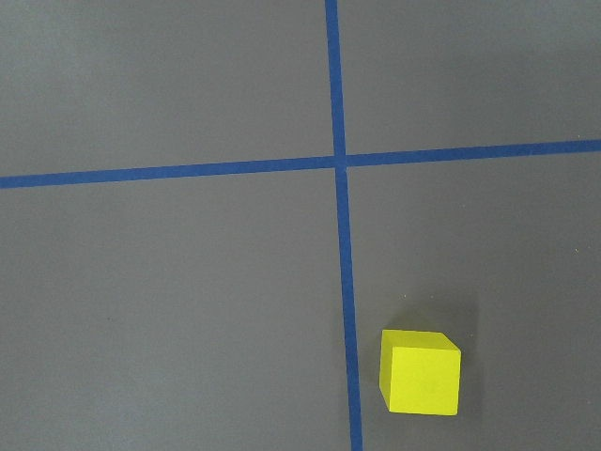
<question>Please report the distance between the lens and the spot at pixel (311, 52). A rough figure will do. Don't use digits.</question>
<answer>thirty-seven centimetres</answer>
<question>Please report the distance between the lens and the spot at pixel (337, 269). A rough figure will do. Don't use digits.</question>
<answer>thirty-seven centimetres</answer>
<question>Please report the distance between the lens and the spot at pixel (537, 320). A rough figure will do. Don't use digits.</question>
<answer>thirty-seven centimetres</answer>
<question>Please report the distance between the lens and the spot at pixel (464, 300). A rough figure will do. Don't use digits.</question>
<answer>thirty-seven centimetres</answer>
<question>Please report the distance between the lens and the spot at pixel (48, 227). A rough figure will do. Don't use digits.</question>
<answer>thirty-eight centimetres</answer>
